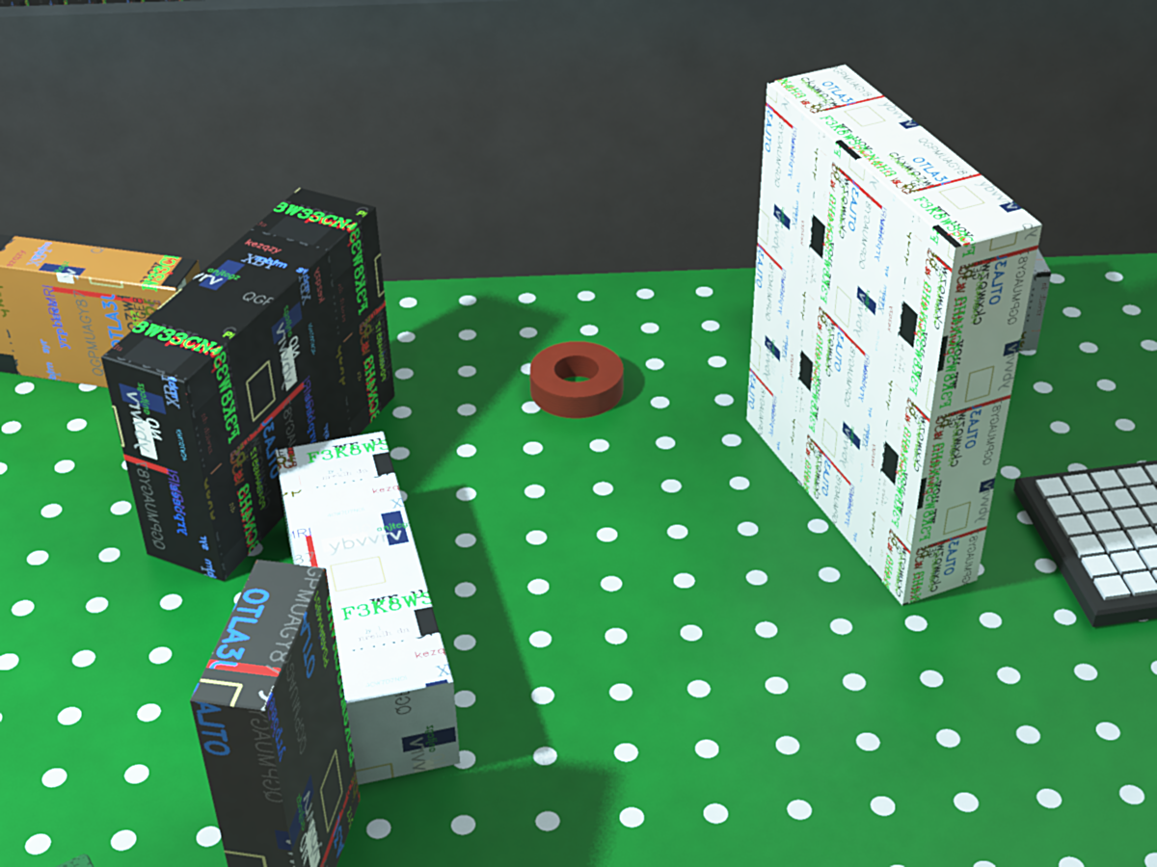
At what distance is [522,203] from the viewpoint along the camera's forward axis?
1576mm

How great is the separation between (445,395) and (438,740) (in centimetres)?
34.6

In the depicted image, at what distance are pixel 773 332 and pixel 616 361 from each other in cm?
14.5

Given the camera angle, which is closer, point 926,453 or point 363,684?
point 363,684

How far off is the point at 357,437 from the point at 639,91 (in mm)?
558

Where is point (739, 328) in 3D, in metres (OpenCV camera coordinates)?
(0.121, -0.079, 1.289)

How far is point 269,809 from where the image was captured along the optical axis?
0.808 meters

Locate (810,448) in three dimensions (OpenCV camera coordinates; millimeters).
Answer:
(152, 10, 1119)

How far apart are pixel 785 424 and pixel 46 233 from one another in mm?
780

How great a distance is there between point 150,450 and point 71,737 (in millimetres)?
176

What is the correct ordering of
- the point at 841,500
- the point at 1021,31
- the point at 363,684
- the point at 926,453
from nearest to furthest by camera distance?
the point at 363,684, the point at 926,453, the point at 841,500, the point at 1021,31

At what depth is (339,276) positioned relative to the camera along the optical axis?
3.647ft

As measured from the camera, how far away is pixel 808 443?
112.0 centimetres

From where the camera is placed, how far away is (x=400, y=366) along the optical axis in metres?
1.258

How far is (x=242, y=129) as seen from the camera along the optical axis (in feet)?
4.973

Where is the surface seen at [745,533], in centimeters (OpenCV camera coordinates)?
(10.9, 6.5, 111.1)

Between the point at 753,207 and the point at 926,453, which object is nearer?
the point at 926,453

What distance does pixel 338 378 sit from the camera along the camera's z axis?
3.762 feet

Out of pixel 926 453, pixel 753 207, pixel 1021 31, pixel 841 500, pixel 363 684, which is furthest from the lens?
pixel 753 207

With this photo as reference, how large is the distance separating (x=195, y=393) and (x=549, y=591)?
0.250m

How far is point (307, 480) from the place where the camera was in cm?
105.3

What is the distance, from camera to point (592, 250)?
5.290 feet
